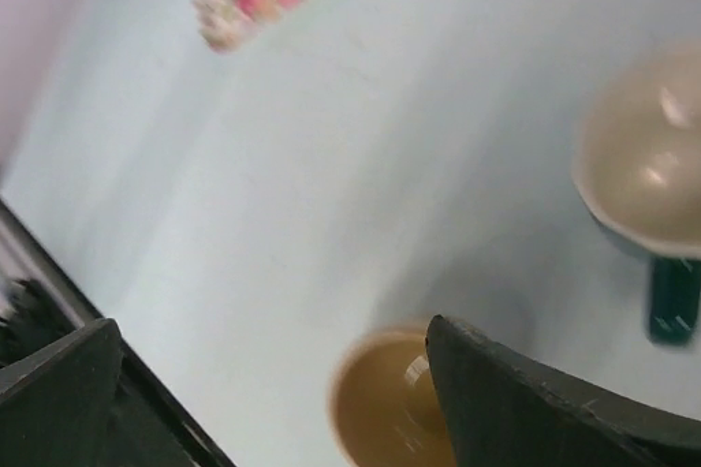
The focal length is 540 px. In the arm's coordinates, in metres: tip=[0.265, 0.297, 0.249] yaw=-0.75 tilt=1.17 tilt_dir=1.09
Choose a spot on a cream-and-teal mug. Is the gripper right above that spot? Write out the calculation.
Cream-and-teal mug: at (640, 142)
Where the gripper would land: (472, 353)
Gap right in the image ≈ 0.098 m
Gap up in the image ≈ 0.081 m
Image right, in the arm's axes = (cos(yaw), sin(yaw)) = (cos(-0.75), sin(-0.75)) = (0.732, -0.682)
Image up, in the arm's axes = (-sin(yaw), cos(yaw)) = (0.682, 0.732)
Move = gap right × image right + gap up × image up = 0.098 × (0.732, -0.682) + 0.081 × (0.682, 0.732) = (0.127, -0.008) m
New position = tip + move = (0.265, 0.297) + (0.127, -0.008) = (0.392, 0.289) m
Length of the move = √(0.127² + (-0.008)²) = 0.127 m
Lined up (within 0.02 m)? 0.127 ≥ 0.02, so no
